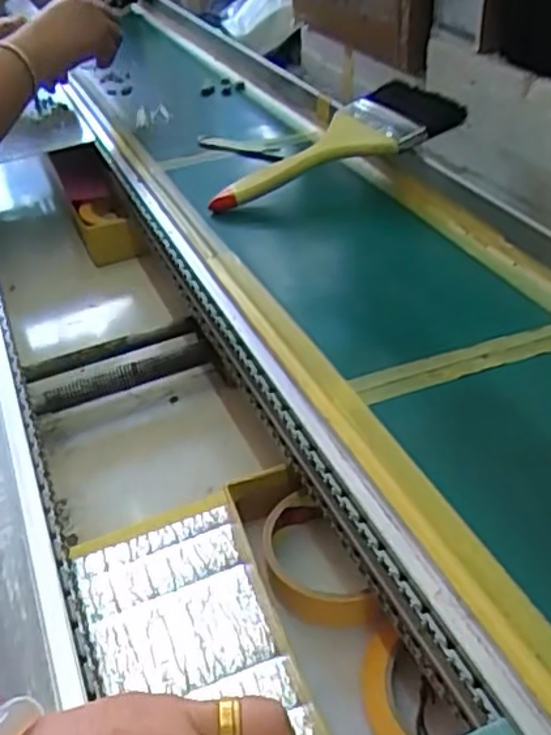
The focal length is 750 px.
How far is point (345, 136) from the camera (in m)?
0.637
